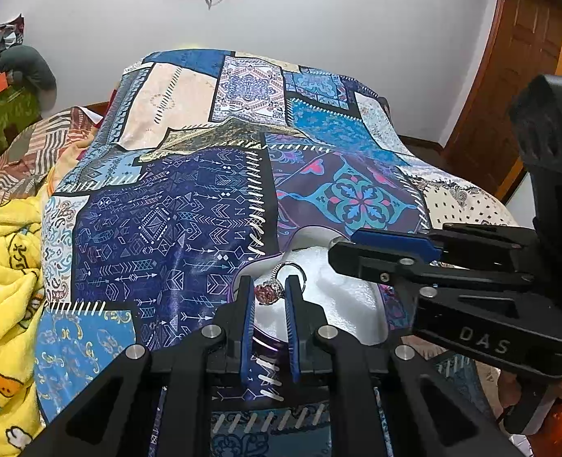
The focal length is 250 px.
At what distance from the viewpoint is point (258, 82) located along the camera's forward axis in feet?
1.859

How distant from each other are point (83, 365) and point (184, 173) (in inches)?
8.62

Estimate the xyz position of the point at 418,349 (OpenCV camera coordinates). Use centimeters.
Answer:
(11.3, 9.9, 16.6)

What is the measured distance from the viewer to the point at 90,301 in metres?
0.175

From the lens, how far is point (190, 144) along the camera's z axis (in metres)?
0.344

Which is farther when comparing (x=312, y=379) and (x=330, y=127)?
(x=330, y=127)

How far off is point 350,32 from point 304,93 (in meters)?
1.007

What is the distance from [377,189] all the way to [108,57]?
4.905 feet

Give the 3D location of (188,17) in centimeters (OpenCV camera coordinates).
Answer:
(-46.5, -107.7, 87.3)

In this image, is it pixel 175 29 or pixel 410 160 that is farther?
pixel 175 29

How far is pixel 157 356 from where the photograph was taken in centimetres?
6.6

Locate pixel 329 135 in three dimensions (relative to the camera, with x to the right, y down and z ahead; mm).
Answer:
(110, -206, 523)

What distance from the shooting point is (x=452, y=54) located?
4.007 ft

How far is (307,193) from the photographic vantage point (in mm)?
248

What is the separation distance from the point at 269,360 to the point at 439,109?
229.9 cm

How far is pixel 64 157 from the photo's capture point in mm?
338

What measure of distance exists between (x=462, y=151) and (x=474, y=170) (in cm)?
21.4

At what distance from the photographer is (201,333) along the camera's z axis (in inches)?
3.00

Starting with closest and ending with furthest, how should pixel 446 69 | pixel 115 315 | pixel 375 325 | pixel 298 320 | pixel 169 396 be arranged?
1. pixel 169 396
2. pixel 298 320
3. pixel 375 325
4. pixel 115 315
5. pixel 446 69

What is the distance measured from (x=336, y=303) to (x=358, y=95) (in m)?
0.727

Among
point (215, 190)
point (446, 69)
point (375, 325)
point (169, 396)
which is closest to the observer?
point (169, 396)

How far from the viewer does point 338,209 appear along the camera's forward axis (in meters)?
0.247

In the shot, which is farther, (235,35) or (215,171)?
(235,35)
